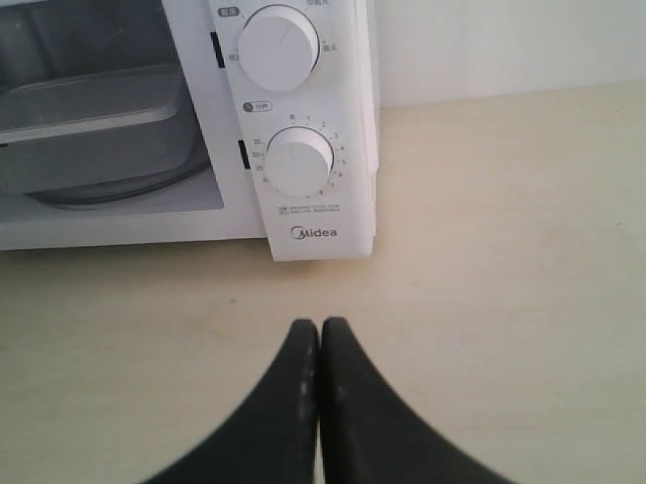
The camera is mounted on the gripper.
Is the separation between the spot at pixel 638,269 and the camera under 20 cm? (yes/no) no
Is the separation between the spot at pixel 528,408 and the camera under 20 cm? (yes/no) no
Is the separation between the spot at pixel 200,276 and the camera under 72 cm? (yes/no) yes
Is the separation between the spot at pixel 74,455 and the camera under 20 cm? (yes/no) no
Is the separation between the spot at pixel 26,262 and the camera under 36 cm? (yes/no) no
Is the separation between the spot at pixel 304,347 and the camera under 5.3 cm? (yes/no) no
